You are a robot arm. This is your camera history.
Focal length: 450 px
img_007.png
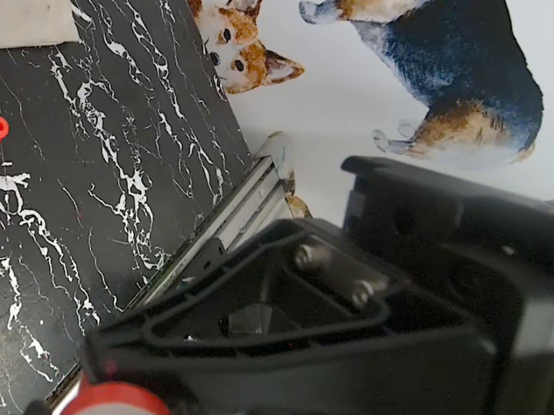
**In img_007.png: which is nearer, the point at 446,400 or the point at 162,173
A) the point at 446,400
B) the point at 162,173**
A)

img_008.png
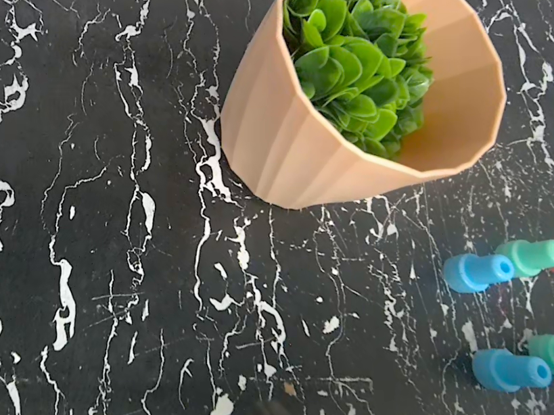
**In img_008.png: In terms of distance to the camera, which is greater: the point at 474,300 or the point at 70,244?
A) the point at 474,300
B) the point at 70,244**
A)

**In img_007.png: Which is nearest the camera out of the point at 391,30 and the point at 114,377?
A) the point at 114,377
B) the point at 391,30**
A)

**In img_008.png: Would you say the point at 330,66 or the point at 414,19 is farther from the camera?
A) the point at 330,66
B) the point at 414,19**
B)

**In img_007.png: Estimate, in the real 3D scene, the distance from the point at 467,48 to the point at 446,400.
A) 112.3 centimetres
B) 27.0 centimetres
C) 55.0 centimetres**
C)

